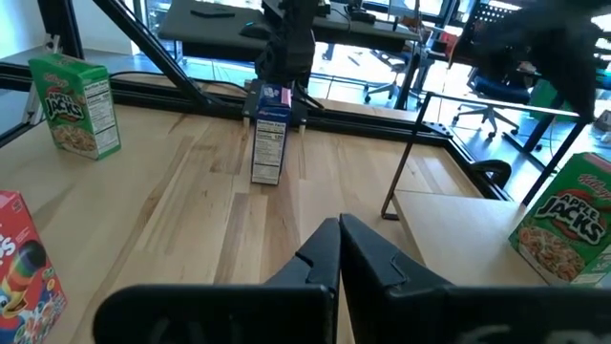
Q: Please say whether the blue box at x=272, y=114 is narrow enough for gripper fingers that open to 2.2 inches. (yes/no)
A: yes
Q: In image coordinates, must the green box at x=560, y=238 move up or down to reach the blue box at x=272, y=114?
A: up
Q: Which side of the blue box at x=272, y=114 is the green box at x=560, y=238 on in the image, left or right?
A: right
